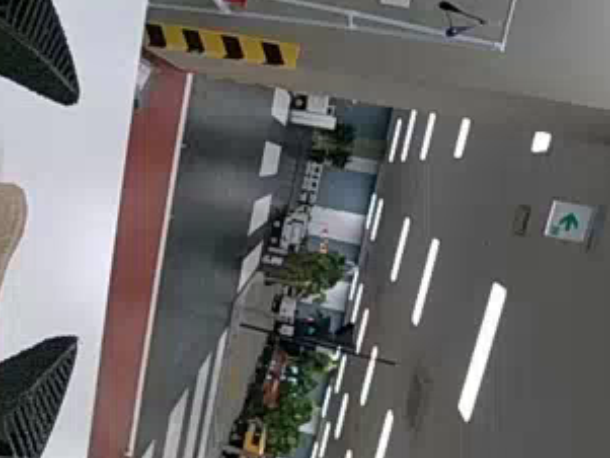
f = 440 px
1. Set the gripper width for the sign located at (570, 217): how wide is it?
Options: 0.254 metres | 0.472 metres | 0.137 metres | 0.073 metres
0.254 metres
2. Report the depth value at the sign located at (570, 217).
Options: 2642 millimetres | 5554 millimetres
2642 millimetres
